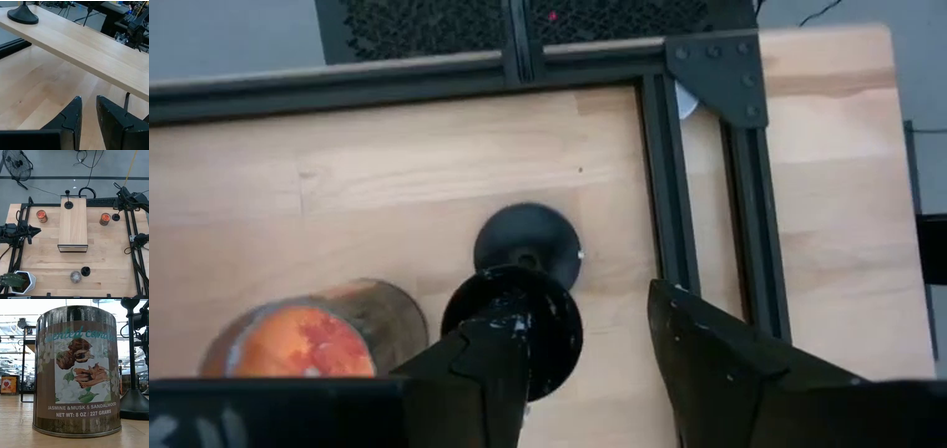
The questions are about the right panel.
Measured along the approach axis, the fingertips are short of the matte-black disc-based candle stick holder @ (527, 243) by 6 in.
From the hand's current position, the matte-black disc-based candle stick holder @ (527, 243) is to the left.
